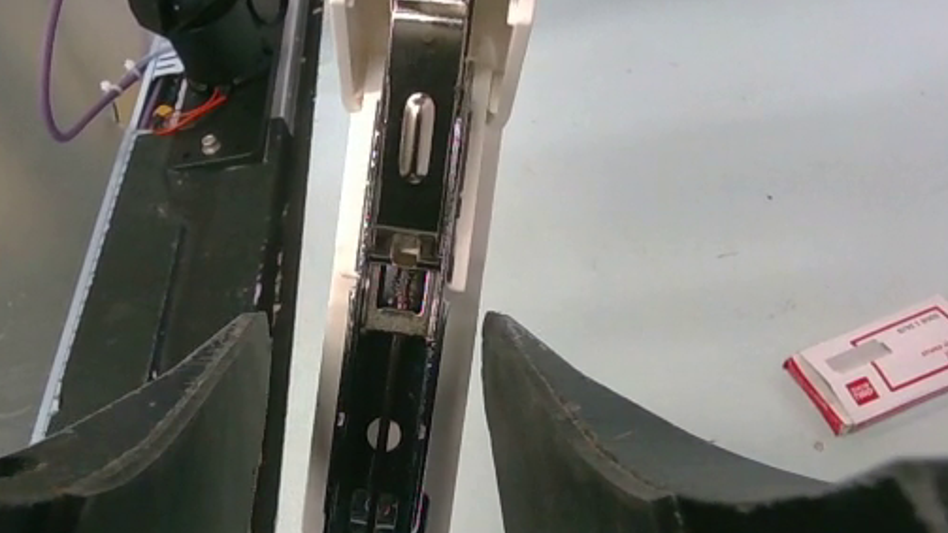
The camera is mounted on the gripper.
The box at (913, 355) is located 28.5 cm from the end effector's fingertips.
